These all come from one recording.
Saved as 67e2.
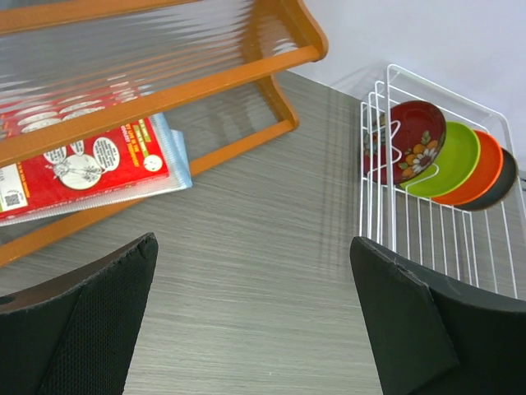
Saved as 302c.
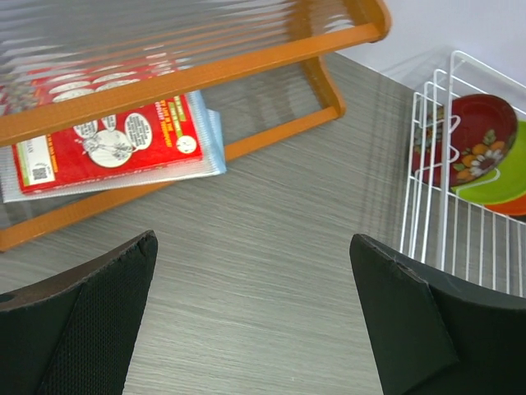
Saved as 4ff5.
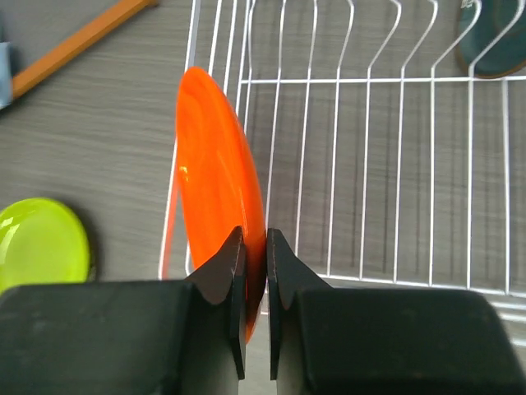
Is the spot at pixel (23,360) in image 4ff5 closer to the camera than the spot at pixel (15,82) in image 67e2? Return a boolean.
True
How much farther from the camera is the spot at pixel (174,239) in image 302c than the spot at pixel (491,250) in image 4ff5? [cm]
11.3 centimetres
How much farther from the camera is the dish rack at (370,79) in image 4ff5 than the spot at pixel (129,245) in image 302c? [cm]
21.2 centimetres
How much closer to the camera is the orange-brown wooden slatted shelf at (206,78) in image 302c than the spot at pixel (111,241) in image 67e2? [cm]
11.8 centimetres
